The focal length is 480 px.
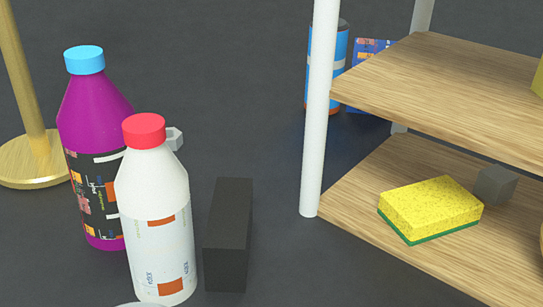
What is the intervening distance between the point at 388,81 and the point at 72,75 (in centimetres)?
27.9

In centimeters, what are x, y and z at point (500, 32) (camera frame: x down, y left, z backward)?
(-25.7, -48.8, -101.9)

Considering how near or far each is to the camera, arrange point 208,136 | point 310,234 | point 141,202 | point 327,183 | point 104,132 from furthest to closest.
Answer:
1. point 208,136
2. point 327,183
3. point 310,234
4. point 104,132
5. point 141,202

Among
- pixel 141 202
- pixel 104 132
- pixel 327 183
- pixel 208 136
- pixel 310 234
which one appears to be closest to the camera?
pixel 141 202

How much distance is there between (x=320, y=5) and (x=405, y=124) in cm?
12.0

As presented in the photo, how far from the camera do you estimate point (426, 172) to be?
57.5 centimetres

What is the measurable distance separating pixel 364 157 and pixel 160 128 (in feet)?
1.114

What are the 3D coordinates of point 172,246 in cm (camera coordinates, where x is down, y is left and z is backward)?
(7.3, 7.8, -37.8)

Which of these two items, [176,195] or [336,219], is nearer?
[176,195]

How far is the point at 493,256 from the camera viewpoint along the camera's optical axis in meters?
0.462

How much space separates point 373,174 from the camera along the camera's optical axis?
0.568 m

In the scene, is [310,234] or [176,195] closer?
[176,195]

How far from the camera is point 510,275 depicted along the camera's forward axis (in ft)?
1.450

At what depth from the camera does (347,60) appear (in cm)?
87.5

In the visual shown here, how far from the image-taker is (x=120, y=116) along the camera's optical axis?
1.326 ft

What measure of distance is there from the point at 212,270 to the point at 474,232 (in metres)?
0.271

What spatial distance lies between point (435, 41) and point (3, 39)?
464mm

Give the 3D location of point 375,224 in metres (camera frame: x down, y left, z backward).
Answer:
(0.074, -0.108, -0.495)

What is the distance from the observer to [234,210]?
0.437 m

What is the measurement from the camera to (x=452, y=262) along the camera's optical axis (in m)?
0.454

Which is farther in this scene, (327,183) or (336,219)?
(327,183)

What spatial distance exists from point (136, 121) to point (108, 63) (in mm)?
544

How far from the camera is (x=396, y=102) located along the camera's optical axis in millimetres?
418
